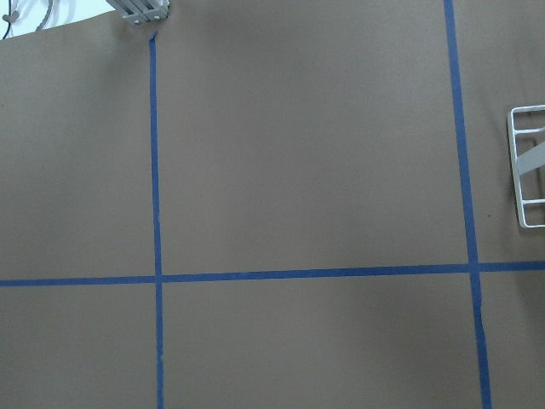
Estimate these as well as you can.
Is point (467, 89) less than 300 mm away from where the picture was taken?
Nope
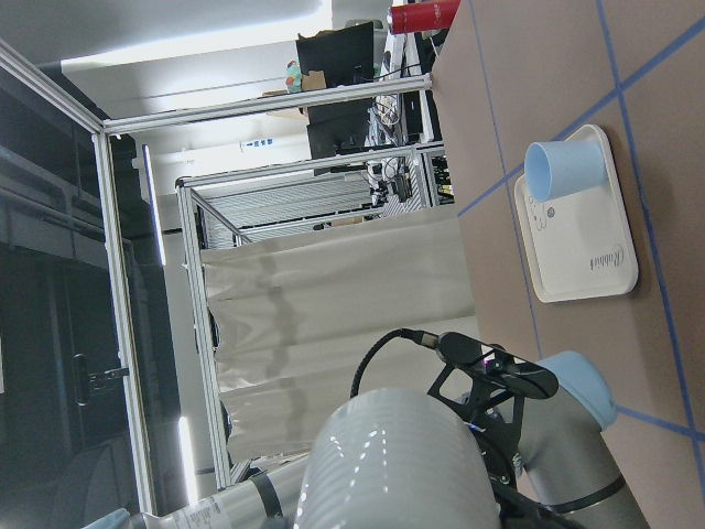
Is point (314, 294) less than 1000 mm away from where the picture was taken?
Nope
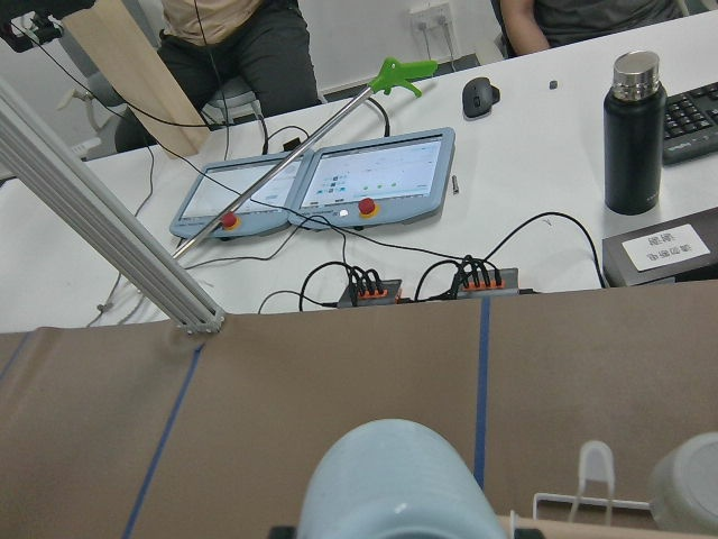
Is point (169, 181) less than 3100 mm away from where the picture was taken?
Yep
